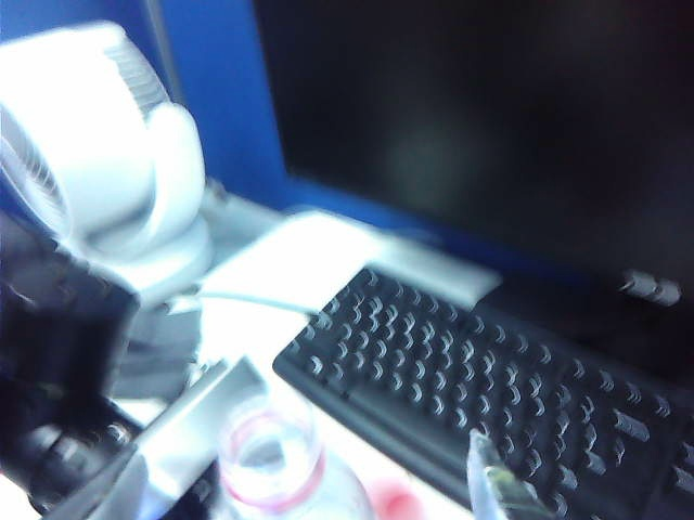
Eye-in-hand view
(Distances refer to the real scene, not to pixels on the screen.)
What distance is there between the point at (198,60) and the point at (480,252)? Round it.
My estimate is 47cm.
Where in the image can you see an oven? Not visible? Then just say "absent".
absent
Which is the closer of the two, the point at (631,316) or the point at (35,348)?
That would be the point at (35,348).
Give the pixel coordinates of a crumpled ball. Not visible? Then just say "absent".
absent
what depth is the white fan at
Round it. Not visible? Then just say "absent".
Depth: 49cm.
